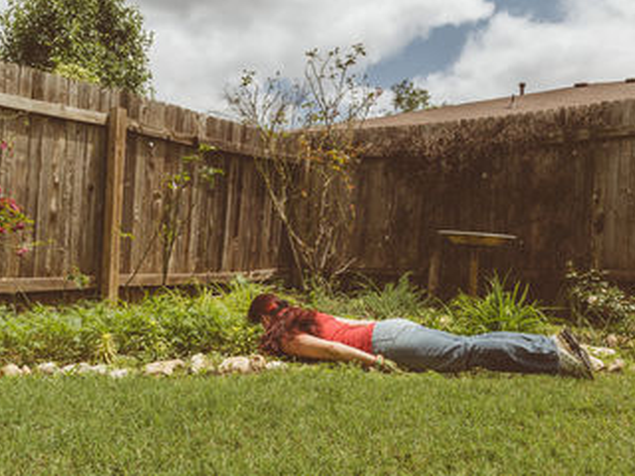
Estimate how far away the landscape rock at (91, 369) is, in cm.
349.6
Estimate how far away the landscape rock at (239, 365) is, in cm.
363.1
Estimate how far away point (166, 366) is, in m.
3.488
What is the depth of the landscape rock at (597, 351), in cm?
427.5
